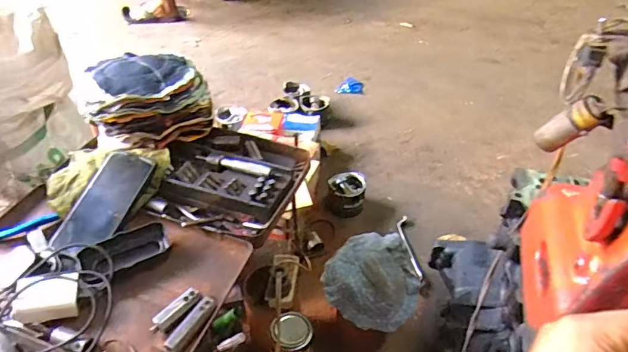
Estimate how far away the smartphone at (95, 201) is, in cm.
63.7
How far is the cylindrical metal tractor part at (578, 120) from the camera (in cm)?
52.6
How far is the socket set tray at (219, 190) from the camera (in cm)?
69.7
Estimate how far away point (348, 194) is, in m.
1.138
